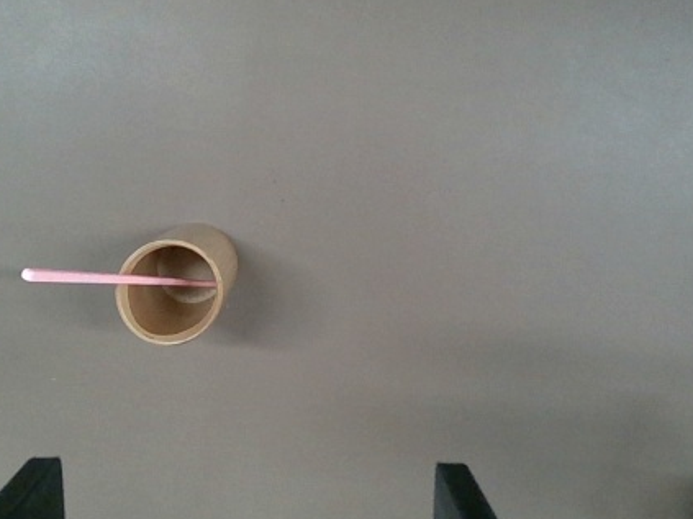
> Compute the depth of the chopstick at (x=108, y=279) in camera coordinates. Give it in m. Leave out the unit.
0.443
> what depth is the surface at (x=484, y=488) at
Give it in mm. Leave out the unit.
653
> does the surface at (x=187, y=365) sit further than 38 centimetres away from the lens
yes
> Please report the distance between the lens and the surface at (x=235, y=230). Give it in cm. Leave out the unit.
59.0
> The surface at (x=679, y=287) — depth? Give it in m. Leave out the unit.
0.633
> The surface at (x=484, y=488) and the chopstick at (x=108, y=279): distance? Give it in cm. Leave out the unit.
43.1
